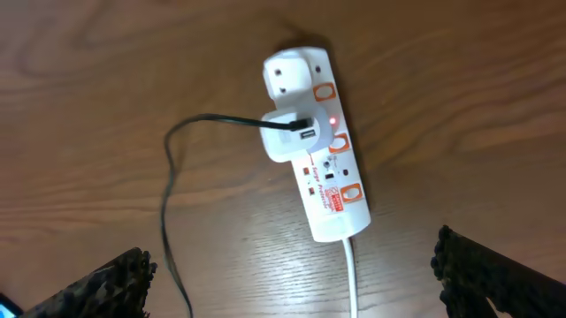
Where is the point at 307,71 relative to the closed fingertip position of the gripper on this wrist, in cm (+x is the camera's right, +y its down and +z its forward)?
(2.7, -12.0, 19.2)

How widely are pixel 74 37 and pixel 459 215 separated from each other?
518 millimetres

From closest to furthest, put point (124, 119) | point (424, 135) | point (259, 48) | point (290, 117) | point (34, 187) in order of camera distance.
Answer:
point (290, 117) < point (424, 135) < point (259, 48) < point (124, 119) < point (34, 187)

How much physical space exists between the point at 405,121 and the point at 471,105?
0.212 ft

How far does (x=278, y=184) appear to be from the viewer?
0.343 meters

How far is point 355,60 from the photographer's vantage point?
30.4 cm

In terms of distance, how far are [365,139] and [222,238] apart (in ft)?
0.711

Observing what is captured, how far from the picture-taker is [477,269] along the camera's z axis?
74 millimetres

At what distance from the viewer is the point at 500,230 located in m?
0.298

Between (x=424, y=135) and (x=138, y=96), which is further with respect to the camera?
(x=138, y=96)

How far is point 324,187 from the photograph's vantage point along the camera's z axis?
30.5 cm

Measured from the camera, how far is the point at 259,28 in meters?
0.321

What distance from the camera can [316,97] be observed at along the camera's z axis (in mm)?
291

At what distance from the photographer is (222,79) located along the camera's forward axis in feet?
1.113

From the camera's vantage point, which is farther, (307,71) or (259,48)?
(259,48)

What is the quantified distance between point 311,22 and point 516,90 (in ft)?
0.705

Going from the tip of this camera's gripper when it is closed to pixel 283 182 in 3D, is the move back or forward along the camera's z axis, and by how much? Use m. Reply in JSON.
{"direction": "forward", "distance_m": 0.246}

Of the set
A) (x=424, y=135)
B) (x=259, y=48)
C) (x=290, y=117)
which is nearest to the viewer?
(x=290, y=117)

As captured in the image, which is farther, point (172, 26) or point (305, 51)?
point (172, 26)

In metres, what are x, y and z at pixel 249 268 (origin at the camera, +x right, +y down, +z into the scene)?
(-0.039, 0.143, 0.369)

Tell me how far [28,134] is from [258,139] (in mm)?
353

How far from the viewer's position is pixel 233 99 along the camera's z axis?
340 millimetres

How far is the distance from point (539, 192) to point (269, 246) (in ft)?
0.962

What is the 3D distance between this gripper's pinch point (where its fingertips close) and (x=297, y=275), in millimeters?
284

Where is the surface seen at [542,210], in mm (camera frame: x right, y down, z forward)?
(264, 53, 287)

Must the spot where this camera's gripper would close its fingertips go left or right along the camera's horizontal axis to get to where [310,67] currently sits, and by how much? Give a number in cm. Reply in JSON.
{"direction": "right", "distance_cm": 3.1}

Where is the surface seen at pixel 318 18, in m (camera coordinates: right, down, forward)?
(0.041, -0.149, 0.306)
